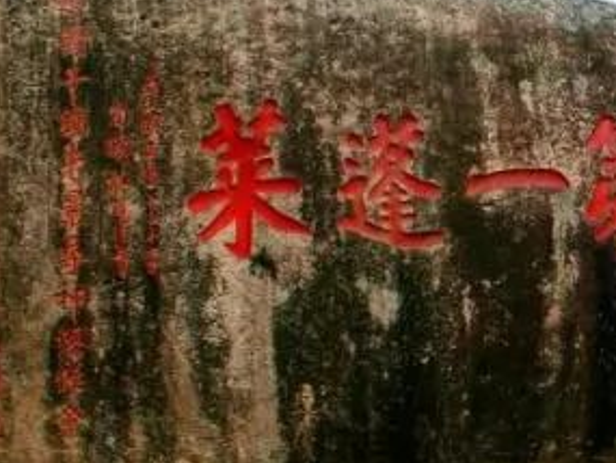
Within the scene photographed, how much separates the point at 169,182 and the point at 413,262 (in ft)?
2.78

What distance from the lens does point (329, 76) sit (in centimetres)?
512

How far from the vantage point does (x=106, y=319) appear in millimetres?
4947

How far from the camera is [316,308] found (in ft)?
16.5

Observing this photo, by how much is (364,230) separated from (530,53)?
90cm

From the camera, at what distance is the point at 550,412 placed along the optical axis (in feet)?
17.1

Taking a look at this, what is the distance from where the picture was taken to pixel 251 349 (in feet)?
16.4

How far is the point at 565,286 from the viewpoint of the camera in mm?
5216

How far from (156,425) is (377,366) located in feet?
2.43

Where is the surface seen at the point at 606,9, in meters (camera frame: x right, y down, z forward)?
(1.09, -0.82, 5.52)

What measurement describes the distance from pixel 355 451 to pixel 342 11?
148 centimetres

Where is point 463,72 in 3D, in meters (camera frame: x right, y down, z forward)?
(0.54, -0.55, 5.24)

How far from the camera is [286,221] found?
5.04 metres

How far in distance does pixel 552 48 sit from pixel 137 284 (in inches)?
66.1

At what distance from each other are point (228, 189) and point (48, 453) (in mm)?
1024

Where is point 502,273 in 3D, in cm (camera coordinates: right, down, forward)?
(67, 14, 517)

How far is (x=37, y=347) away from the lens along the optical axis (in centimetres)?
495

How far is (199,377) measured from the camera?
4.97 meters
